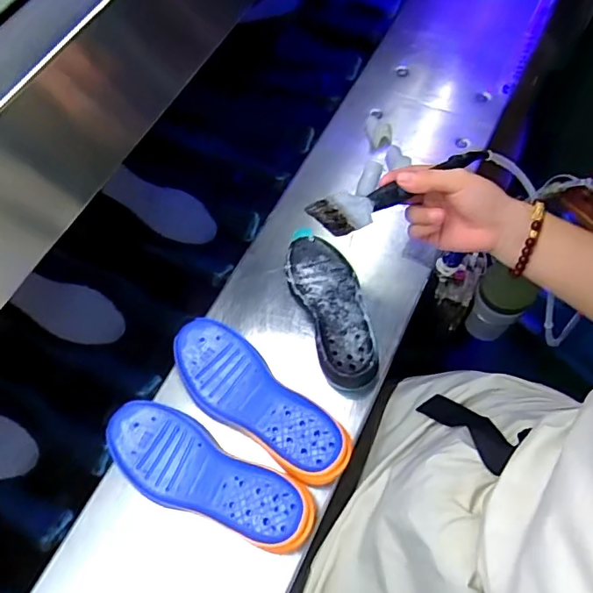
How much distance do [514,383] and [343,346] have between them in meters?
0.194

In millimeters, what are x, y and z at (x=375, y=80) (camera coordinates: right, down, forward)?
(135, -368, 863)

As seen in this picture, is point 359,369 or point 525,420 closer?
point 525,420

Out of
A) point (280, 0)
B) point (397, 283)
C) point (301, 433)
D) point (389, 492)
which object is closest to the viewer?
point (389, 492)

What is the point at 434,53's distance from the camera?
95.6cm

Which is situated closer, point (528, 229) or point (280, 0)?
point (528, 229)

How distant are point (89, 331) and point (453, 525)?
0.503 meters

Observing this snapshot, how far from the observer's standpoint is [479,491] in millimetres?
429

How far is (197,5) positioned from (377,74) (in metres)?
0.465

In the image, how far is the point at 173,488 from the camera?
1.775 ft

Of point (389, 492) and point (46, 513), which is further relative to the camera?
point (46, 513)

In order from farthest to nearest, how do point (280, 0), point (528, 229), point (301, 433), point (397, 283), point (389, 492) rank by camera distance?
point (280, 0)
point (397, 283)
point (301, 433)
point (389, 492)
point (528, 229)

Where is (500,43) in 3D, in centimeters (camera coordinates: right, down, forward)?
(42.0, -52.1, 104.4)

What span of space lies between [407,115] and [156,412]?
0.626m

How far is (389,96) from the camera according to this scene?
0.864m

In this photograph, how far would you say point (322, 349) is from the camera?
0.597 metres

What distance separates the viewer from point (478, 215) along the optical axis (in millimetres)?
430

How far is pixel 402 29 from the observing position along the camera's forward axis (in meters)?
0.926

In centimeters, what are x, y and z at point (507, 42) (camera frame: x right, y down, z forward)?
(43.6, -52.5, 104.8)

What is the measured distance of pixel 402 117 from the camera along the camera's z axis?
0.852 m

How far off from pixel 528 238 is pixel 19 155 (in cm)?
66.1

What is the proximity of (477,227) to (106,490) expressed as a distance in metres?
0.485

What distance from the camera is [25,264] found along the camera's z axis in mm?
657
